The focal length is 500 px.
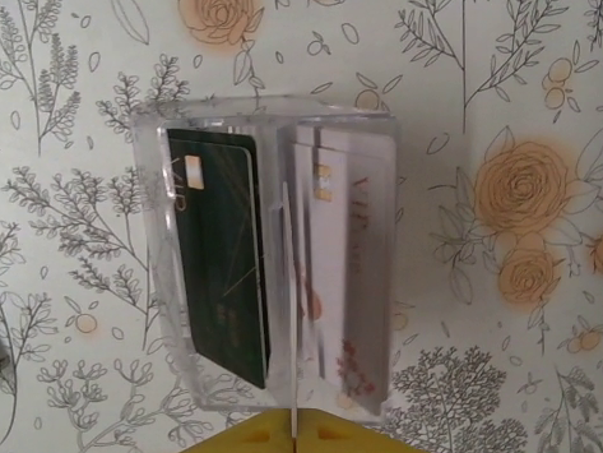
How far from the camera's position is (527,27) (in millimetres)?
192

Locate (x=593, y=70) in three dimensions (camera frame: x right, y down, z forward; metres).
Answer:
(0.115, -0.061, 0.200)

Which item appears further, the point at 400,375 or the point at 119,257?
the point at 400,375

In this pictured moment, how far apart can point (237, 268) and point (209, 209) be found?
2.1cm

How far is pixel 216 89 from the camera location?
18.6cm

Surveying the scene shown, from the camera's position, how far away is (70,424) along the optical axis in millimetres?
224

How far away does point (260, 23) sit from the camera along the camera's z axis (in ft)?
0.594

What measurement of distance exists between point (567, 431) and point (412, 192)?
0.535 feet

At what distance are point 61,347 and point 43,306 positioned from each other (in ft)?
0.067

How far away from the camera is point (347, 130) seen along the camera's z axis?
0.475ft

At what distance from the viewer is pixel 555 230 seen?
221 millimetres

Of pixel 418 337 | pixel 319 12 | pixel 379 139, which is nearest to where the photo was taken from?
pixel 379 139

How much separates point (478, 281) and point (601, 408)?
4.26 inches

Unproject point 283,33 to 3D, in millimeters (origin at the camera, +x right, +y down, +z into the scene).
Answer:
(-7, -70, 183)

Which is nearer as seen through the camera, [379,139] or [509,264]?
[379,139]

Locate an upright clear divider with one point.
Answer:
(286, 271)

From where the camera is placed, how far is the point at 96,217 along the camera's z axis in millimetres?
196

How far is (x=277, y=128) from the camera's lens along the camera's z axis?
0.142m
